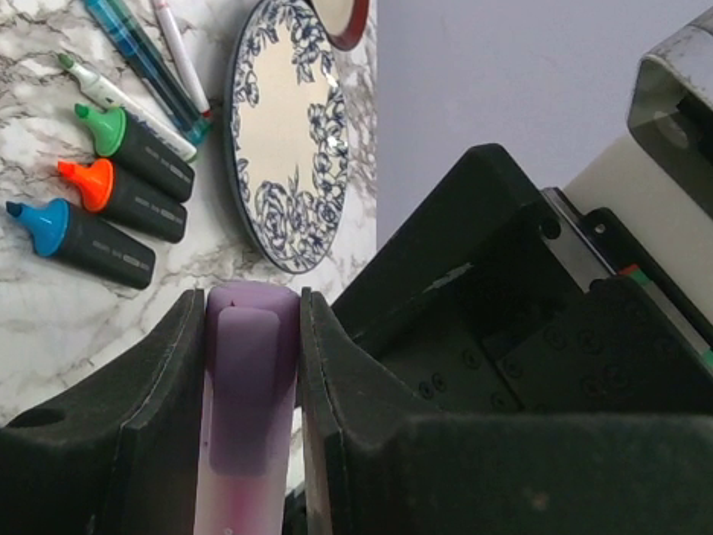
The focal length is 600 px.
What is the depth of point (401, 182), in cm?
76.1
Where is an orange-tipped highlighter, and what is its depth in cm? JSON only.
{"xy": [122, 198], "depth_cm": 29.5}
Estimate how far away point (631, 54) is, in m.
0.653
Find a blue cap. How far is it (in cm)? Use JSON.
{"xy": [44, 221], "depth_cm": 25.4}
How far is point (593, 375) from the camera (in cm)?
14.8
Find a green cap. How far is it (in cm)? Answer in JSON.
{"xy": [105, 125], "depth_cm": 28.7}
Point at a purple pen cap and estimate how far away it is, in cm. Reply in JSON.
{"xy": [252, 317], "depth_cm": 13.7}
